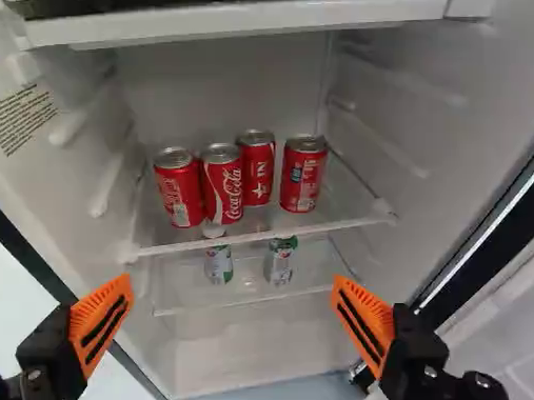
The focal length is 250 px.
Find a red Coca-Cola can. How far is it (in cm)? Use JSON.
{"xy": [176, 166], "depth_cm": 31.4}
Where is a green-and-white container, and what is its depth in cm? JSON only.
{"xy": [279, 258], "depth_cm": 44.2}
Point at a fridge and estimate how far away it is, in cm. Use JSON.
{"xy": [43, 80], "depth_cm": 21.2}
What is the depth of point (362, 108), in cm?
40.5
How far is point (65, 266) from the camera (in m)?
0.22
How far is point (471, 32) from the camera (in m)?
0.23
